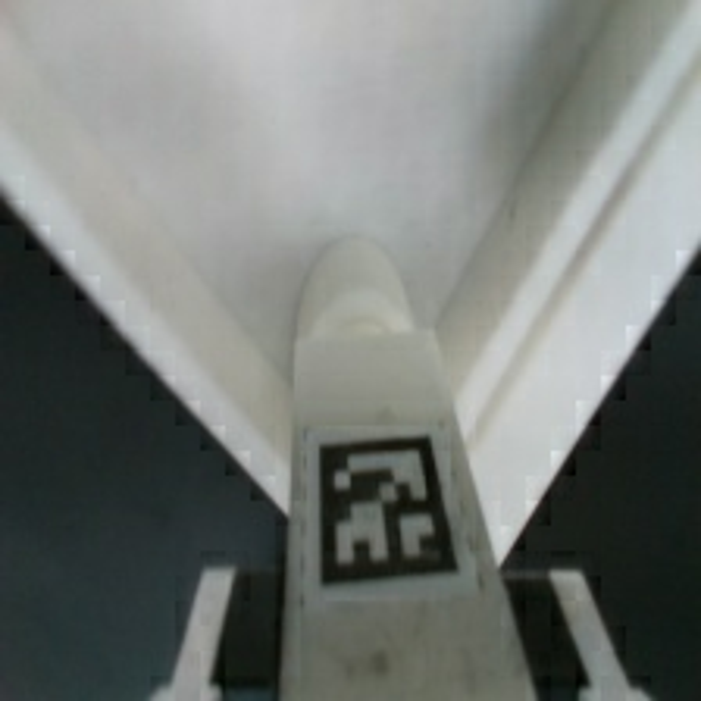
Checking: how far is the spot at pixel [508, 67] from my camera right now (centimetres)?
13.4 centimetres
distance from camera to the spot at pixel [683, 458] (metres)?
0.170 metres
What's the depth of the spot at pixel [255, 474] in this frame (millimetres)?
122 millimetres
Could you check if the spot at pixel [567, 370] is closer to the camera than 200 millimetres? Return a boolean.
true
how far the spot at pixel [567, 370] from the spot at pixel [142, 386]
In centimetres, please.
11.7 centimetres
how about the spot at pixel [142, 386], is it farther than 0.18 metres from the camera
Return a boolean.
false
